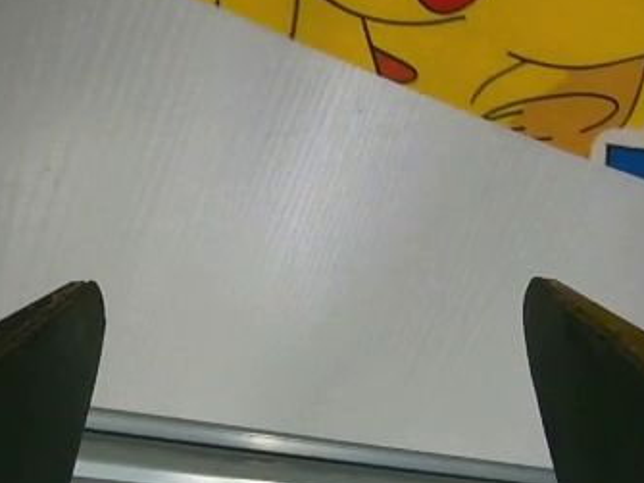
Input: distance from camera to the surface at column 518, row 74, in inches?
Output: It's 13.0 in away.
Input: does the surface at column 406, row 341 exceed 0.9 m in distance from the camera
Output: No
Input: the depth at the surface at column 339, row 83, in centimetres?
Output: 31.1 cm or so.
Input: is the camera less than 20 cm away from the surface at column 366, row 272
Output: No
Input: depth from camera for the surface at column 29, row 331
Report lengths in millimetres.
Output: Looks like 113 mm.
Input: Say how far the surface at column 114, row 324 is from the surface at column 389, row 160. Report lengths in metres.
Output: Close to 0.140 m.
